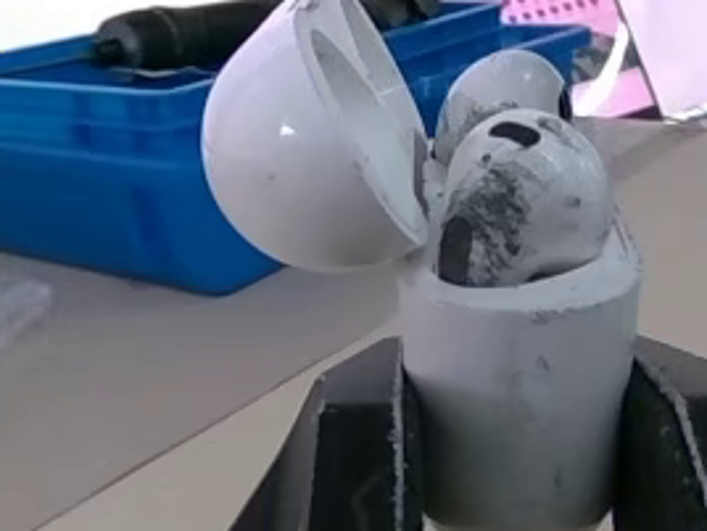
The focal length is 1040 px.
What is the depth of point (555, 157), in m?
0.08
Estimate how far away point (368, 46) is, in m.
0.09
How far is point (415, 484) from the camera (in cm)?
7.3
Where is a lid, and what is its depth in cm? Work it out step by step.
Position in the image: (312, 141)
Edge pixels: (251, 35), (380, 262)
Apparent span = √((380 − 251)² + (262 − 35)²) = 261 px
Physical span ≈ 2.0 cm
Depth = focal length × physical span / apparent span = 1040 × 2.0 / 261 = 8.0 cm
